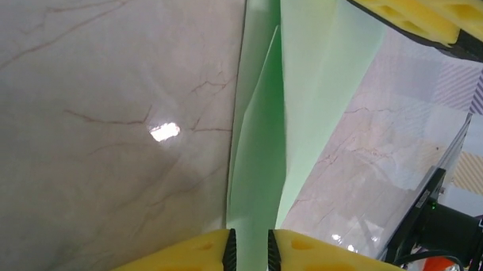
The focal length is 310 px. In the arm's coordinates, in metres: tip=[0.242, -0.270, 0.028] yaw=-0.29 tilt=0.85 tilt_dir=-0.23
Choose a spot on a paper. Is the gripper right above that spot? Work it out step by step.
Paper: pixel (323, 47)
Going straight down, the gripper lands at: (223, 226)
Error right in the picture ≈ 0.051 m
Error up in the picture ≈ 0.051 m
Picture right, in the arm's axes = (cos(yaw), sin(yaw)) = (cos(-0.29), sin(-0.29)) = (0.958, -0.286)
Picture up, in the arm's axes = (-sin(yaw), cos(yaw)) = (0.286, 0.958)
Move = error right × picture right + error up × picture up = 0.051 × (0.958, -0.286) + 0.051 × (0.286, 0.958) = (0.063, 0.034) m
New position = tip + move = (0.242, -0.270) + (0.063, 0.034) = (0.305, -0.236) m
Distance to move = √(0.063² + 0.034²) = 0.072 m
Lined up (within 0.02 m)? 0.072 ≥ 0.02, so no
